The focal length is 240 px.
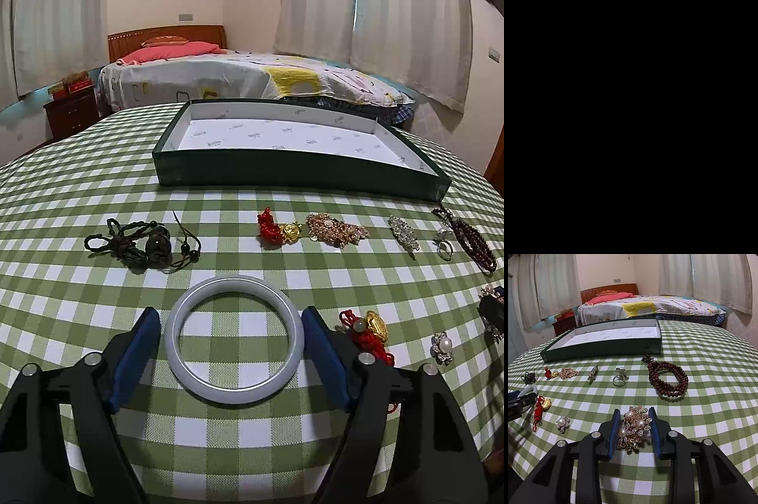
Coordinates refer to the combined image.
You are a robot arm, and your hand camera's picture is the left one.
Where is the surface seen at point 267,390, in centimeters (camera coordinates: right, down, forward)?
(0.8, 6.2, 9.4)

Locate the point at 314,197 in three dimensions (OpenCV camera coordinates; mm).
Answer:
(55, -47, 201)

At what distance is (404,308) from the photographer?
0.13m

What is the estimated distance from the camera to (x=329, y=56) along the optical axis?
52.89 inches

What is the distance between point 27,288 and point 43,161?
28.1 cm

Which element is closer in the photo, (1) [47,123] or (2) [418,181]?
(2) [418,181]

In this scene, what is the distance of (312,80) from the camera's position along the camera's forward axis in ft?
1.83

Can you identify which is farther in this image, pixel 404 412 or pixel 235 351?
pixel 235 351

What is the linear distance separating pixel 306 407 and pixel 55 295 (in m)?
0.16

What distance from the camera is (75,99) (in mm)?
1215

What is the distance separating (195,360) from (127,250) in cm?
8.2

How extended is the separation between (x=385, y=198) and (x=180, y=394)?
243 mm

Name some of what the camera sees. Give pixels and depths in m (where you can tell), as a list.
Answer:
- crystal clip (404, 233): 0.178 m
- pale jade bangle (234, 338)
- open dark green box (301, 172): 0.198 m
- dark cord knot (121, 245)

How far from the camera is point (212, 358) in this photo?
107 millimetres

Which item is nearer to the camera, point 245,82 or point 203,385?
point 203,385

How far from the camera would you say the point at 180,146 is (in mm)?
256

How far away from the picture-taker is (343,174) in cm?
20.0

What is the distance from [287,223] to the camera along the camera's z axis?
0.578 ft
